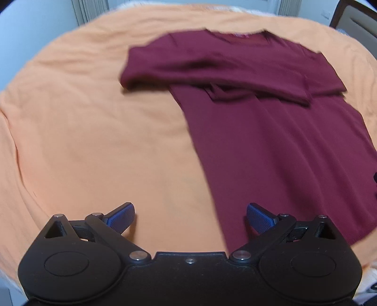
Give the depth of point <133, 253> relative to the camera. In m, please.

Its depth is about 0.062 m.

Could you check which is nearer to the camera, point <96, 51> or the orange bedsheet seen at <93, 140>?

The orange bedsheet seen at <93, 140> is closer.

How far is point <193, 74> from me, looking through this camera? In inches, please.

It's roughly 10.5 in from the lens.

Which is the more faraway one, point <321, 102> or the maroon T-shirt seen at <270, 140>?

That's point <321, 102>.

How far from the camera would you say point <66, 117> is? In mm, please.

I'd estimate 237 mm.

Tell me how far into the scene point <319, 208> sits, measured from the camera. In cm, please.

16.1 cm.

